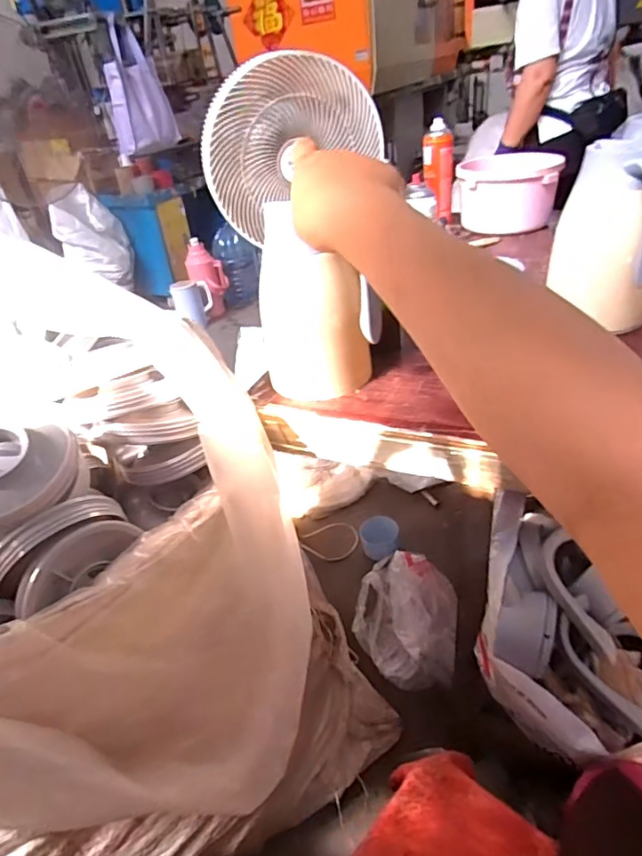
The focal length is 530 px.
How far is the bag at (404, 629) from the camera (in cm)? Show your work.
Edge pixels: (404, 550), (404, 690)
Real size ≈ 30.7 cm
Apparent size = 690 - 550 = 140 px
Distance from the camera = focal length × real size / apparent size = 530 × 30.7 / 140 = 116.2 cm
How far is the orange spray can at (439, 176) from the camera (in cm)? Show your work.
Edge pixels: (439, 117), (439, 220)
Real size ≈ 24.1 cm
Apparent size = 220 - 117 = 103 px
Distance from the camera = focal length × real size / apparent size = 530 × 24.1 / 103 = 124.0 cm
